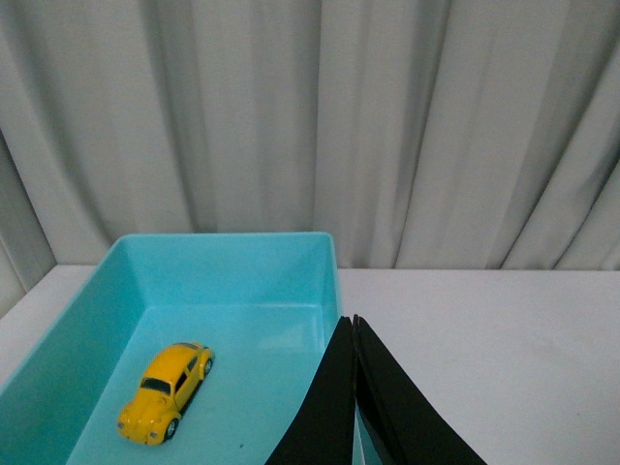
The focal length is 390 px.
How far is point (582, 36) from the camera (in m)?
0.391
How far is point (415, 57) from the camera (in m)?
0.404
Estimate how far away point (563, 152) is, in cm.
45.6
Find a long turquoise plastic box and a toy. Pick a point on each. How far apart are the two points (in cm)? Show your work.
Long turquoise plastic box: pixel (255, 295), depth ≈ 47.6 cm
Toy: pixel (149, 418), depth ≈ 31.7 cm
Offset across the image ≈ 10.2 cm
Depth offset = 47.6 − 31.7 = 15.9 cm
Straight-line distance = √(offset across the image² + depth offset²) = √(10.2² + 15.9²) = 18.9 cm
